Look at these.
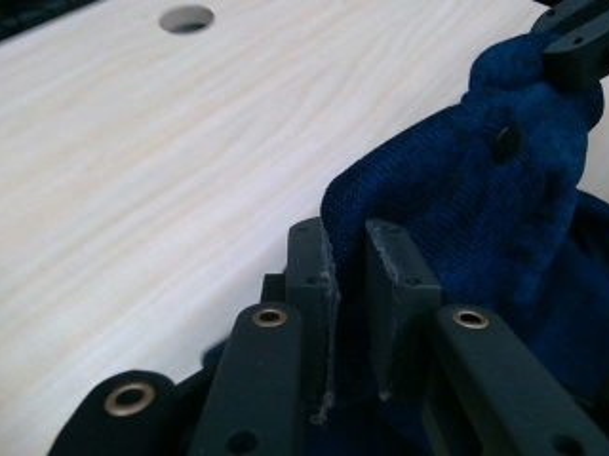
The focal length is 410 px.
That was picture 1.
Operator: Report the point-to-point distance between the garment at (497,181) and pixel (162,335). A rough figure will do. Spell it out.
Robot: Seventeen centimetres.
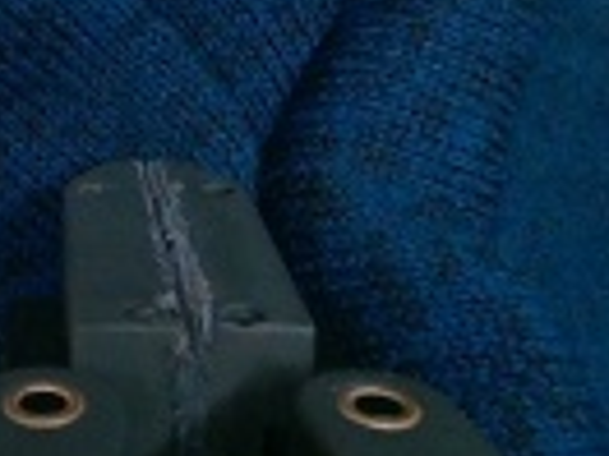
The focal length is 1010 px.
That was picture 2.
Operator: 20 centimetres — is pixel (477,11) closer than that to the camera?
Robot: Yes.
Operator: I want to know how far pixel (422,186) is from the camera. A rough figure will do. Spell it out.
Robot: Ten centimetres.
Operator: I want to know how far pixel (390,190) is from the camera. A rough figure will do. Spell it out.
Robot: Ten centimetres.
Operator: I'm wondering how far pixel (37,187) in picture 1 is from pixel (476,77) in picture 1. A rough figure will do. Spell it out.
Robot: Twenty-six centimetres.
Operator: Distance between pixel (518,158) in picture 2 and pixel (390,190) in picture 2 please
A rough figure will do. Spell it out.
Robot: Two centimetres.
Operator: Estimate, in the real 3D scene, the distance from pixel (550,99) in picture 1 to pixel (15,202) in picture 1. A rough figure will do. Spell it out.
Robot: Thirty centimetres.
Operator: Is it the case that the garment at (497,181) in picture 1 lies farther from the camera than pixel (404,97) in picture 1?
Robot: No.
